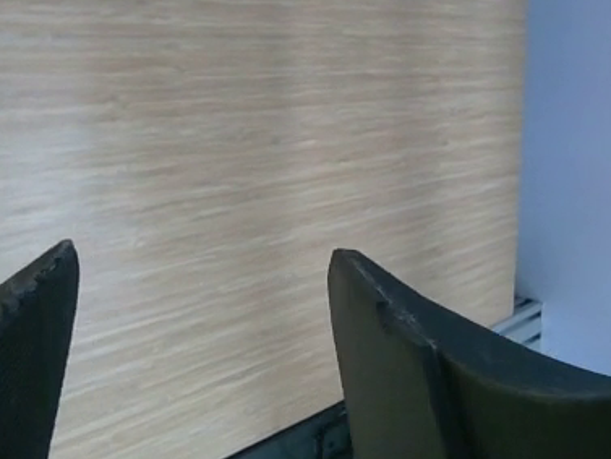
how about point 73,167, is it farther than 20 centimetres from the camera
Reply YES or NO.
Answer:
YES.
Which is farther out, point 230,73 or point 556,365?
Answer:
Point 230,73.
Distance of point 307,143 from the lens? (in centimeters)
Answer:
Approx. 51.9 centimetres.
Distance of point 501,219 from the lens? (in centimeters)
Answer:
Approx. 75.7 centimetres.
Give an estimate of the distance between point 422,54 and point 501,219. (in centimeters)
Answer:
Approx. 24.1 centimetres.
